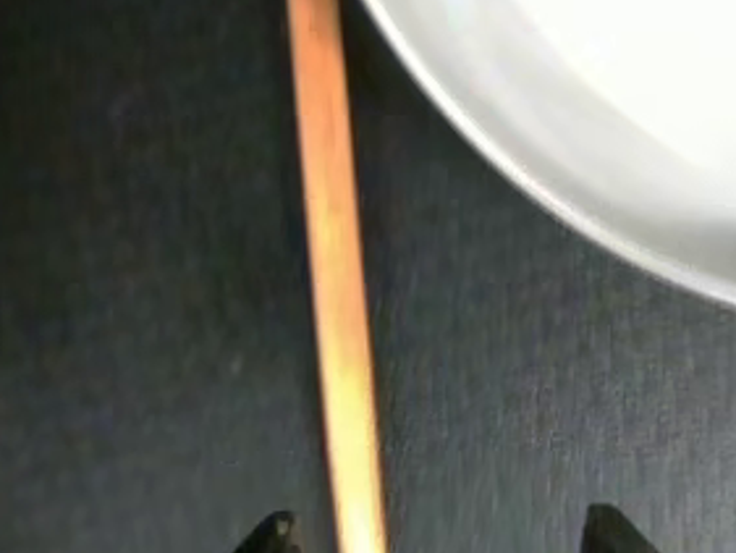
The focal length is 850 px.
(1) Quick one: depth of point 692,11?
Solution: The depth is 5.5 inches.
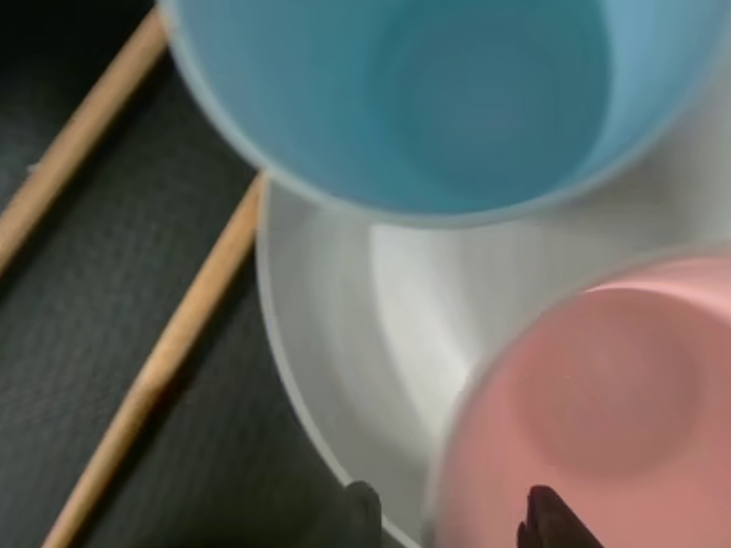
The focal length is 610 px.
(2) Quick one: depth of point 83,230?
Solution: The depth is 7.4 inches.
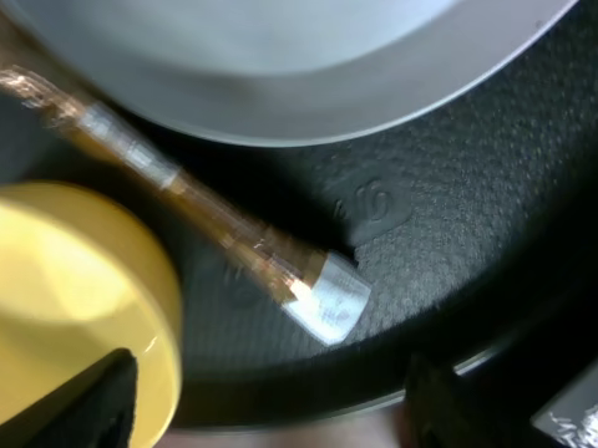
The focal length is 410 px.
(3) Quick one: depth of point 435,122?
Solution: The depth is 5.6 inches.
